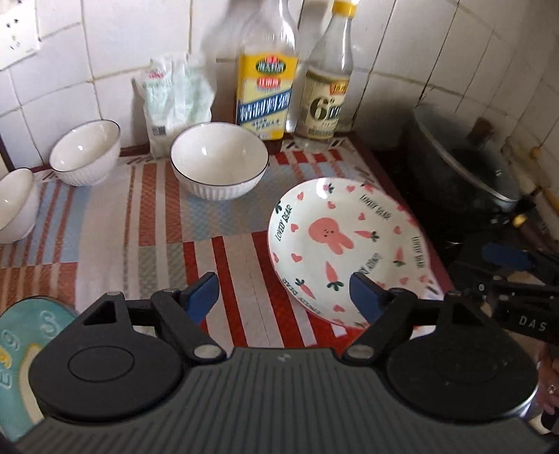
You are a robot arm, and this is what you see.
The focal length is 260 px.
the white plate at (344, 240) or the spot at (450, 246) nearer to camera
white plate at (344, 240)
How far do you reckon the mat at (167, 237) is from the white plate at (344, 240) (inches)?
8.9
At what distance from the camera does the mat at (167, 237) appear (inches)?
11.9
I need to know if the spot at (179, 67) is closer than 7 inches to the camera. Answer yes or no.
No.
